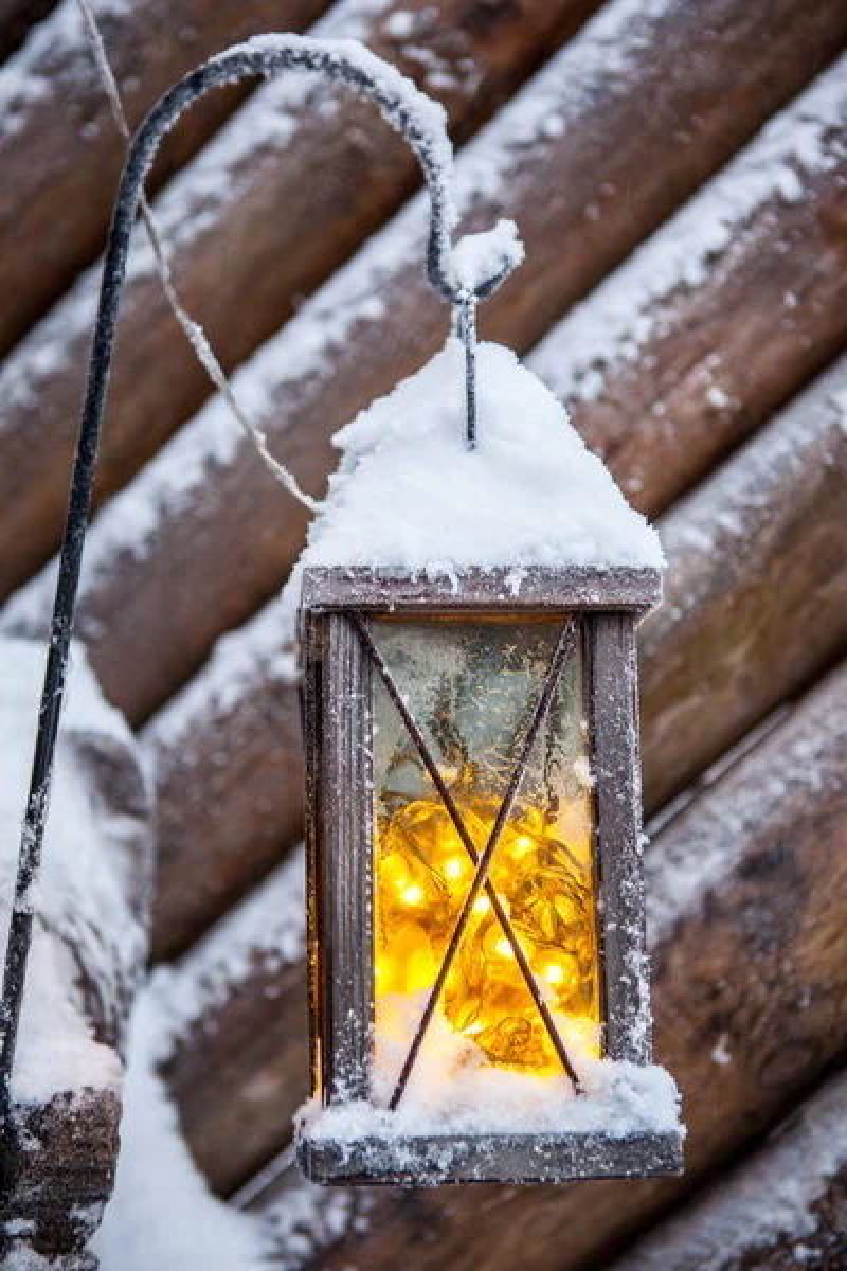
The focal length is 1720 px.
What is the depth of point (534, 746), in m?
0.679
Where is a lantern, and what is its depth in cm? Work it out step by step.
Location: (479, 797)
Opposite edges: (454, 339), (485, 1178)
Size in pixels = sqrt((485 - 454)^2 + (1178 - 339)^2) = 840 px
Real size ≈ 32.7 cm
Distance from the camera = focal length * real size / size in pixels = 1720 * 32.7 / 840 = 67.0 cm
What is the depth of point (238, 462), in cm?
101.5
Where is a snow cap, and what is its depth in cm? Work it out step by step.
Location: (473, 490)
Opposite edges: (337, 473), (655, 532)
Size in pixels = sqrt((655 - 337)^2 + (532 - 473)^2) = 323 px
Real size ≈ 12.8 cm
Distance from the camera = focal length * real size / size in pixels = 1720 * 12.8 / 323 = 68.2 cm
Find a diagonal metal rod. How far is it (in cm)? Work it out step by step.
Location: (490, 852)
Opposite edges: (392, 1111), (574, 623)
Size in pixels = sqrt((574 - 392)^2 + (1111 - 623)^2) = 521 px
Real size ≈ 20.2 cm
Distance from the camera = focal length * real size / size in pixels = 1720 * 20.2 / 521 = 66.7 cm
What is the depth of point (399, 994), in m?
0.674
